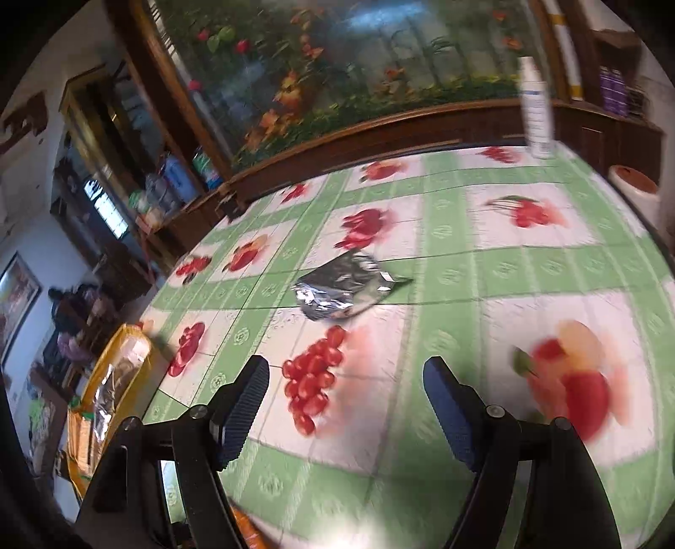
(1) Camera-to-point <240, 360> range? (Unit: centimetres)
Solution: approximately 24.0 centimeters
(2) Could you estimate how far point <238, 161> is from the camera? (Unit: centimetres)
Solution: approximately 126.8 centimeters
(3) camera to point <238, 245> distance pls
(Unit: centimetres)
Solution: approximately 45.2 centimeters
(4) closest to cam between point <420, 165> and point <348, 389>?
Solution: point <348, 389>
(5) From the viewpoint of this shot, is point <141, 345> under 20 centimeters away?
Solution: no
